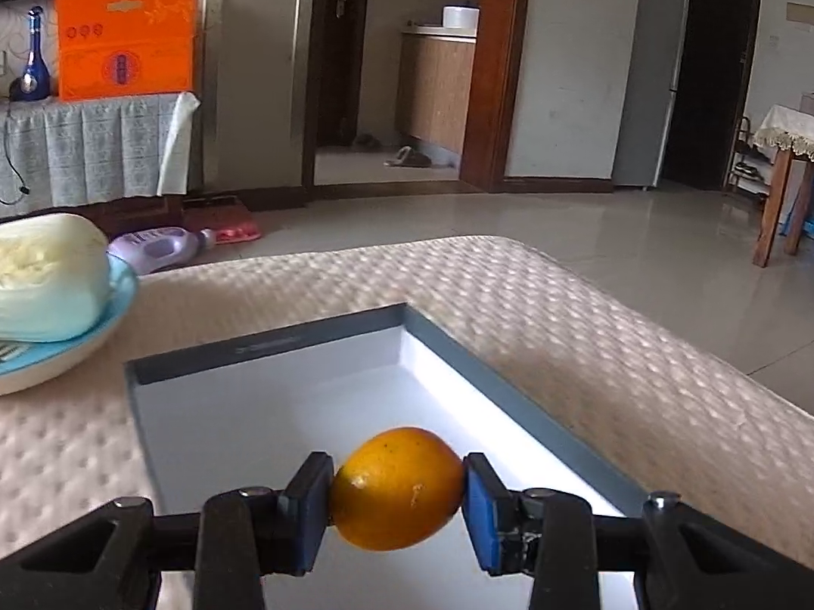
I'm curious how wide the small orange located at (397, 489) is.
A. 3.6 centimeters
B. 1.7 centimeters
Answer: A.
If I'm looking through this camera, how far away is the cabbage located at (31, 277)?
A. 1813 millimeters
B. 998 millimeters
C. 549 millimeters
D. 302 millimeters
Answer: D.
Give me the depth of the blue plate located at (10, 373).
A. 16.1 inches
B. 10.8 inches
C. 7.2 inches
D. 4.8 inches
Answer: B.
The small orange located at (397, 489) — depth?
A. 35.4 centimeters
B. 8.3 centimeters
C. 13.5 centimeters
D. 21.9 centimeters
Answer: C.
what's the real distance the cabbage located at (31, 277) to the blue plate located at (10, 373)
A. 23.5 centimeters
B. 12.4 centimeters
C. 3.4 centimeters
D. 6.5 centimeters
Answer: D.
